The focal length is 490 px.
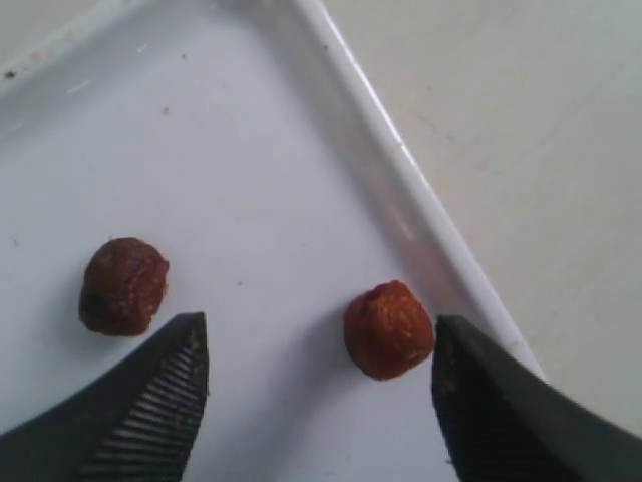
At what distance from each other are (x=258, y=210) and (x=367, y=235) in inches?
1.33

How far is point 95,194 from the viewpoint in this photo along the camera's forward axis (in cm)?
14.7

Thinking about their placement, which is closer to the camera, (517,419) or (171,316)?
(517,419)

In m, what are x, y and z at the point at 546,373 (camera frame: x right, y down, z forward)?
(0.070, 0.048, 0.155)

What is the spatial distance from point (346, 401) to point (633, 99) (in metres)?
0.12

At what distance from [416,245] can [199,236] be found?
0.07 meters

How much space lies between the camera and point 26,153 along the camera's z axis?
0.14 m

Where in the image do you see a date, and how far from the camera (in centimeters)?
[388, 329], 12.9 centimeters

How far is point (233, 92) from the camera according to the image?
0.476 feet

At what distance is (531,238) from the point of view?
15.1 cm

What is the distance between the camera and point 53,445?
2.57 inches

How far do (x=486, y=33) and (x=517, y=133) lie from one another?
0.03 metres

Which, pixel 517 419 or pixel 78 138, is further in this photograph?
pixel 78 138

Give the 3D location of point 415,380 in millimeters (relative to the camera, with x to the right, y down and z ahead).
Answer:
(30, 50, 153)

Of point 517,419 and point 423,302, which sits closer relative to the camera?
point 517,419

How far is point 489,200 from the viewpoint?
150mm

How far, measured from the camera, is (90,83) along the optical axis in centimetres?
14.4

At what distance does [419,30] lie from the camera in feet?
0.48
